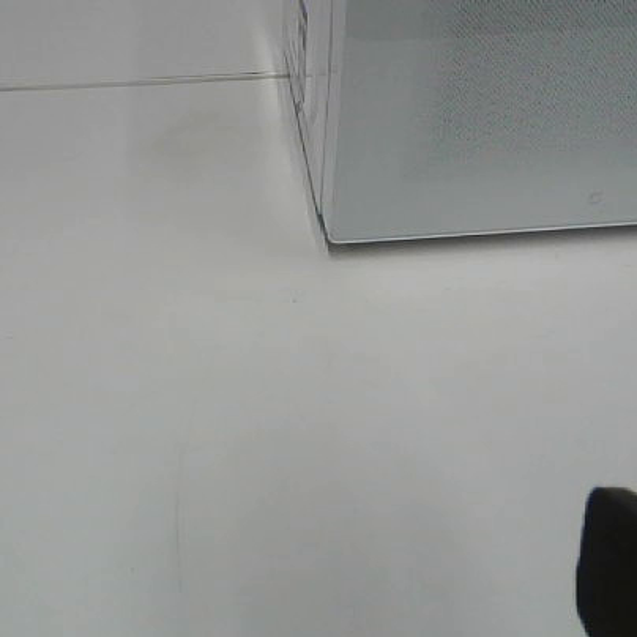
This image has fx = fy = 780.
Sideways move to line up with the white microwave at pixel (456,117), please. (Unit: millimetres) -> 127 millimetres to the right.
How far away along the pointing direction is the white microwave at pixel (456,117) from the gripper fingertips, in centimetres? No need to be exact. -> About 40 centimetres.
